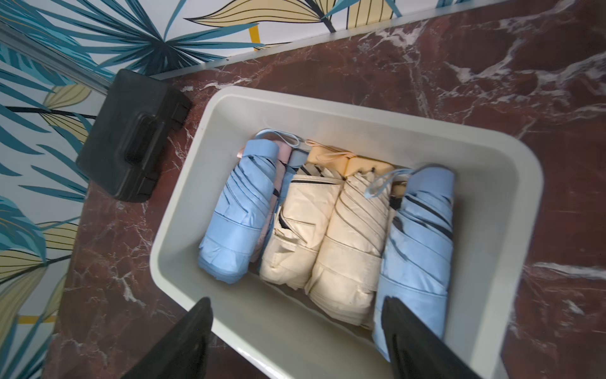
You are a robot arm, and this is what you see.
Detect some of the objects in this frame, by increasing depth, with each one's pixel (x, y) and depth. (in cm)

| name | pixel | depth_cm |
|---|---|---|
| white plastic bin | [499, 182] | 15.2 |
| blue folded umbrella | [415, 266] | 17.3 |
| beige folded umbrella | [343, 281] | 21.3 |
| beige folded umbrella | [300, 225] | 23.6 |
| blue folded umbrella | [242, 209] | 24.0 |
| beige folded umbrella | [356, 164] | 25.0 |
| beige folded umbrella | [333, 158] | 26.0 |
| pink folded umbrella | [285, 149] | 29.2 |
| blue folded umbrella | [298, 157] | 30.2 |
| black plastic case | [124, 145] | 41.8 |

